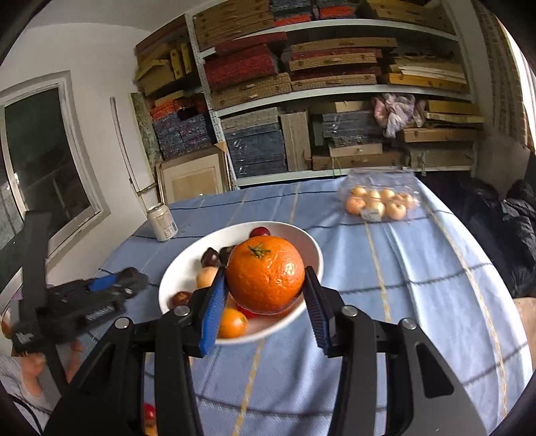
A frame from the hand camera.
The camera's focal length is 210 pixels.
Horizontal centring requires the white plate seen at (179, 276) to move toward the right.
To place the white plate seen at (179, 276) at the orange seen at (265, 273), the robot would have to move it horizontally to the right in the image.
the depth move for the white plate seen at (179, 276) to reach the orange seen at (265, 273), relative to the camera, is closer
